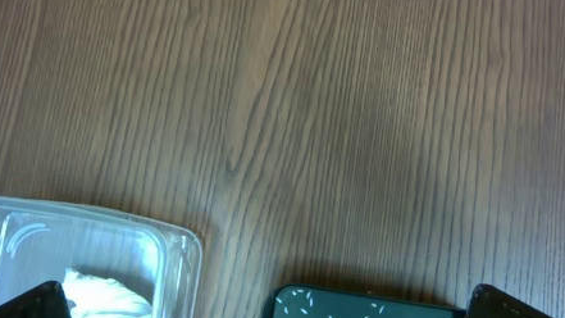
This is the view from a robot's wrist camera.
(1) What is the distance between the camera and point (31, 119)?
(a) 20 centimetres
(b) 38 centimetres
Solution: b
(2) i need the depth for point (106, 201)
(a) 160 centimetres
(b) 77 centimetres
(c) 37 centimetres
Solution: c
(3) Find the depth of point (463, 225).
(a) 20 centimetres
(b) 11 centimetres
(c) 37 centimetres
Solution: c
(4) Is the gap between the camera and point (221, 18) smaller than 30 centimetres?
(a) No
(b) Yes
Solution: a
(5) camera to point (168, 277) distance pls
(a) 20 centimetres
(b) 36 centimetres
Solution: b
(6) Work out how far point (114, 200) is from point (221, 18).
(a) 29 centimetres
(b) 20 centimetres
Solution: b
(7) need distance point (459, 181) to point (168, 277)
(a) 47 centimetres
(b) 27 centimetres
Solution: b
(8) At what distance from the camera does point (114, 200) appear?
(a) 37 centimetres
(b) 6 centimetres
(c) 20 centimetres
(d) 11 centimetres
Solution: a
